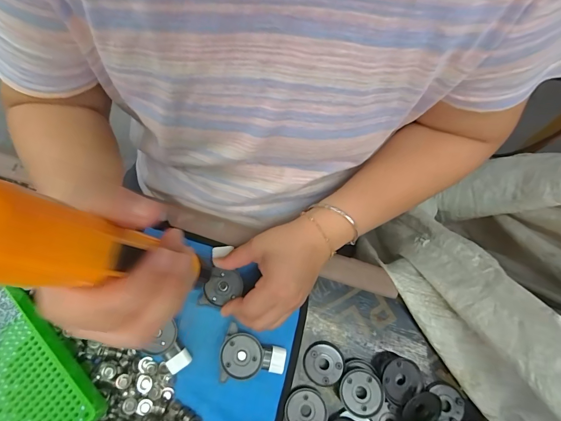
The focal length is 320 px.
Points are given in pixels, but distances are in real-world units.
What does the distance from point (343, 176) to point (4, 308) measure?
0.399 meters

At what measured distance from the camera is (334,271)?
0.373m

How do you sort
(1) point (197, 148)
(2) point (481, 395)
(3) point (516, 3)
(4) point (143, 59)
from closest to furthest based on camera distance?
(3) point (516, 3) < (4) point (143, 59) < (1) point (197, 148) < (2) point (481, 395)

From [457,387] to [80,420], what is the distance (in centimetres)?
37.9

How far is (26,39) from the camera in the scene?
229mm

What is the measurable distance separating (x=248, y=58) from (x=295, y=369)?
0.998 ft

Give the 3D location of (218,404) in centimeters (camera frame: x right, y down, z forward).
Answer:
(-6.5, 20.1, 32.5)

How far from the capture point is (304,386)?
1.108 ft

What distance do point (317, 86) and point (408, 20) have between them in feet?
0.221

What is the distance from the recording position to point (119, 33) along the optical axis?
0.213m

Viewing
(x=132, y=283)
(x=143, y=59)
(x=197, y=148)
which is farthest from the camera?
(x=197, y=148)

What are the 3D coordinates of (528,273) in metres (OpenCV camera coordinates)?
(0.414, 0.106, 0.569)

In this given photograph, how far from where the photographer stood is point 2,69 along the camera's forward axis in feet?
0.853

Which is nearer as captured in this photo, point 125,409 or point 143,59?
point 143,59

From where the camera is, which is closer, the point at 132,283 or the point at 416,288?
the point at 132,283

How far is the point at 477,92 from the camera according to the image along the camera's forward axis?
0.266 m

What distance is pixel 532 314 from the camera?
0.296 meters

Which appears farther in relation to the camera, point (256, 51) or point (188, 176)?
point (188, 176)

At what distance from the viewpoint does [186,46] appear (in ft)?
0.723

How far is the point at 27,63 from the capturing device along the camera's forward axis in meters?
0.246

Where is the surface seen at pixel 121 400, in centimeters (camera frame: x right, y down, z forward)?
(-16.2, 19.2, 31.0)

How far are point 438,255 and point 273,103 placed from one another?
275 mm

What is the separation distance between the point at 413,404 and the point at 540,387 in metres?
0.112
